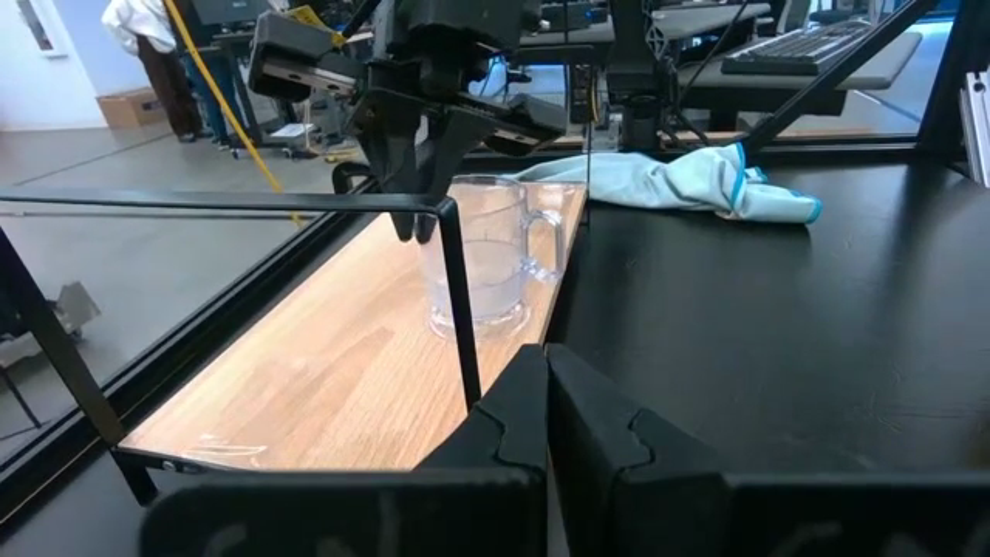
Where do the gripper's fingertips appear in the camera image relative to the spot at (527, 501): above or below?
In the camera image, the gripper's fingertips are above the spot at (527, 501).

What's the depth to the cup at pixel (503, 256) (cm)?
Looking through the camera, the cup at pixel (503, 256) is about 32.5 cm away.

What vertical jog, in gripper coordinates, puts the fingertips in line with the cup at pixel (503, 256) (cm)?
The up/down offset of the cup at pixel (503, 256) from the tool axis, in the end effector's frame, is 3.9 cm down.

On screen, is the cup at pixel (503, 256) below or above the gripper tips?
The cup at pixel (503, 256) appears above the gripper tips in the photo.

